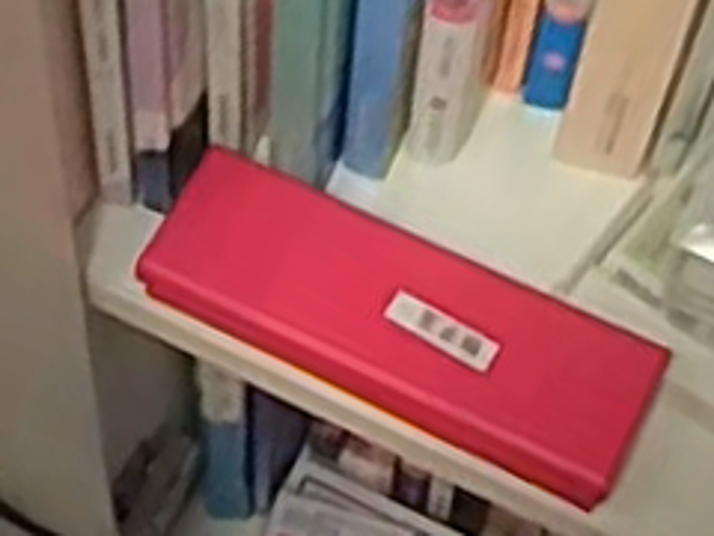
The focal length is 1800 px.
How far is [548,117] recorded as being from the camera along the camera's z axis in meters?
0.64

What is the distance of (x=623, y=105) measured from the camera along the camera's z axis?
1.991ft

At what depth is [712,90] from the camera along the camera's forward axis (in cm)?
61.6

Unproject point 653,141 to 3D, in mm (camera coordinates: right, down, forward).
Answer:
(100, -43, 626)

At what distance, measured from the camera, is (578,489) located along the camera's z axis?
56.5 cm

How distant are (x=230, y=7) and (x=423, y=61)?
0.243 feet

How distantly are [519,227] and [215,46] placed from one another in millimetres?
146

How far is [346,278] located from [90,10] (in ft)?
0.40

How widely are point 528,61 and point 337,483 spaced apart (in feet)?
1.13

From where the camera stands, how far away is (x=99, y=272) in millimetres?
611

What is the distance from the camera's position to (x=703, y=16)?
572 millimetres

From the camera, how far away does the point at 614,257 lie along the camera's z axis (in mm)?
610

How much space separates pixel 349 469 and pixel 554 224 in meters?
0.36

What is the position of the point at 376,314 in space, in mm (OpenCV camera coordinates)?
(6, 14, 579)

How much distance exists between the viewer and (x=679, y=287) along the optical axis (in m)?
0.59

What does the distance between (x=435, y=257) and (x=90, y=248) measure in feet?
0.39

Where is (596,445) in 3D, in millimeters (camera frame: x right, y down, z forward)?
(72, 54, 568)

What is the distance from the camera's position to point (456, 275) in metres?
0.58
